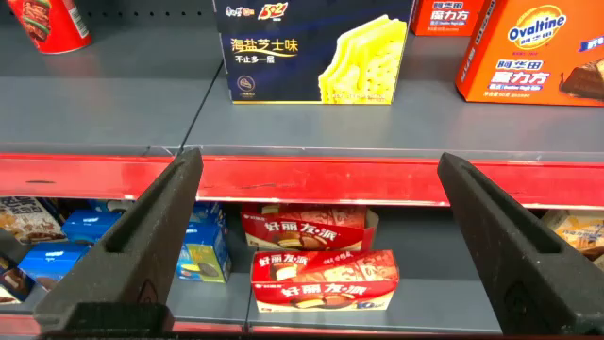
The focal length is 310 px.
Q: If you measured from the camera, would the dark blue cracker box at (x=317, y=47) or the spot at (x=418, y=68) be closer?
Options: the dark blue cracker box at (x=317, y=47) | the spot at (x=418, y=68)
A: the dark blue cracker box at (x=317, y=47)
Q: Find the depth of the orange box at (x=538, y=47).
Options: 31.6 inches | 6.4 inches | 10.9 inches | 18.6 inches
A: 10.9 inches
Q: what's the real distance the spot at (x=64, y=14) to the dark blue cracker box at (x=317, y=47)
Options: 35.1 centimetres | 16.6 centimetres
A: 35.1 centimetres
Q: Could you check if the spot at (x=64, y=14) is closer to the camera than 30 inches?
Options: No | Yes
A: Yes
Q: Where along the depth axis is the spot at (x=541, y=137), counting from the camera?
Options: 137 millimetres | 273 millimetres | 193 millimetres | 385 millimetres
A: 273 millimetres
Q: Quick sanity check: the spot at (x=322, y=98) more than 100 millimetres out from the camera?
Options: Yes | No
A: Yes
